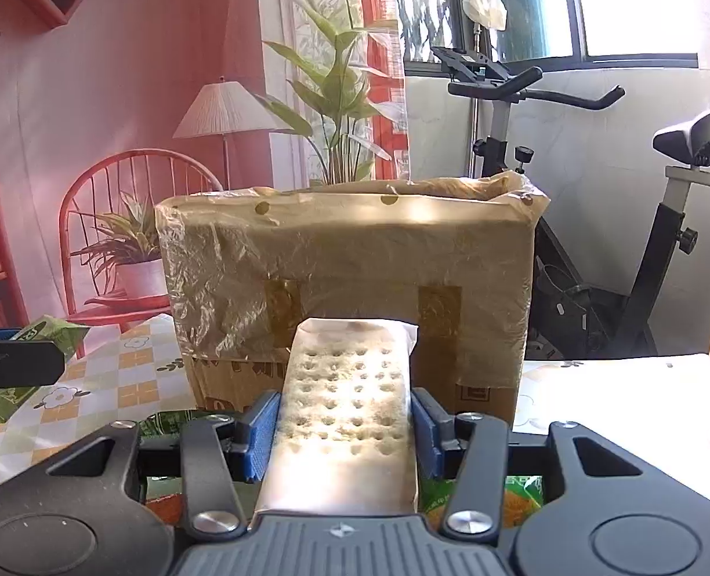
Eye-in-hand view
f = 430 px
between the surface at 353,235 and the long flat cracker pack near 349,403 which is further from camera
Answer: surface at 353,235
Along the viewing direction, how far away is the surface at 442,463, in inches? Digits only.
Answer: 4
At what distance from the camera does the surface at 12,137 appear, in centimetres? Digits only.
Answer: 67
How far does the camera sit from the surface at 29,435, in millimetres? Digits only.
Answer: 380
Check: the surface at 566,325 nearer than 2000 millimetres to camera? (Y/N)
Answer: Y
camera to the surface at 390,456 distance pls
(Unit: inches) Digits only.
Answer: 4
